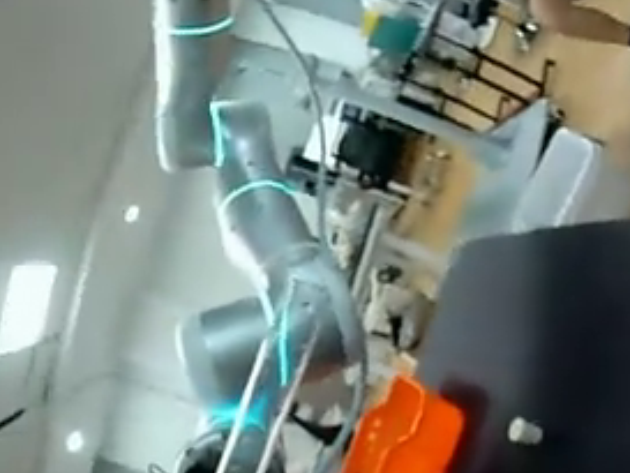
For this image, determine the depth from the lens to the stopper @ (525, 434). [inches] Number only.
15.0
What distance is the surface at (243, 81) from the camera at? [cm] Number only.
574.2
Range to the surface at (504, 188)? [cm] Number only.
239.4
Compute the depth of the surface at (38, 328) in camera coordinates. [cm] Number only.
311.4
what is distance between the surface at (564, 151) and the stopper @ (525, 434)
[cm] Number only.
148.2
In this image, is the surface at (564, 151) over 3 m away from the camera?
no
